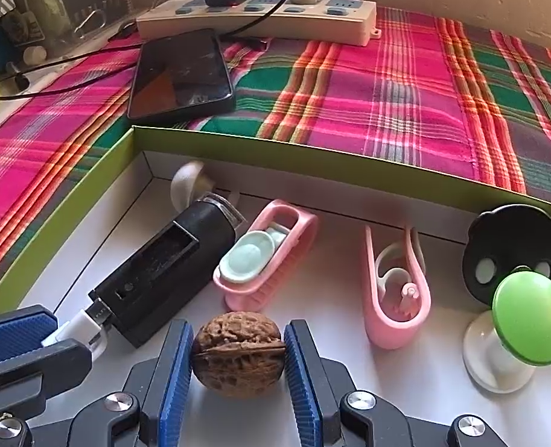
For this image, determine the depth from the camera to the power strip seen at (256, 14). 313 millimetres
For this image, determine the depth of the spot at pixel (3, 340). 98 millimetres
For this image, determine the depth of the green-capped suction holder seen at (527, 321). 93 millimetres
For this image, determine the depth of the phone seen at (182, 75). 261 millimetres
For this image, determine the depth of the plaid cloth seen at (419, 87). 246 millimetres
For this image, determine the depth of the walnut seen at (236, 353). 104 millimetres
